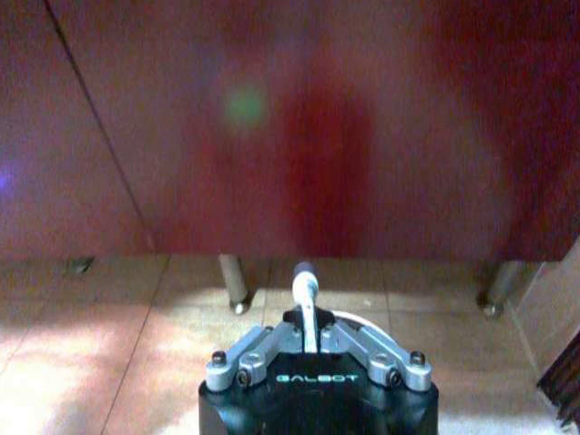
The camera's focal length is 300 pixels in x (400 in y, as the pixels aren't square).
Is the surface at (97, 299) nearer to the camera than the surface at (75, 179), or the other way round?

surface at (75, 179)

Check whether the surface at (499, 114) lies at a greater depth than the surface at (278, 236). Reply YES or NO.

NO

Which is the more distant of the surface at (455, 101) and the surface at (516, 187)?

surface at (516, 187)

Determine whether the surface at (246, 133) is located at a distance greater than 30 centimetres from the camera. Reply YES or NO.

YES

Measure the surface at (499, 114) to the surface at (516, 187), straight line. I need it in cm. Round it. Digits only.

12

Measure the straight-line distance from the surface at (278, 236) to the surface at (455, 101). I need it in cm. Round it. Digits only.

32

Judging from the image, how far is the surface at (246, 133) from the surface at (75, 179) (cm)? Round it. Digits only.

32

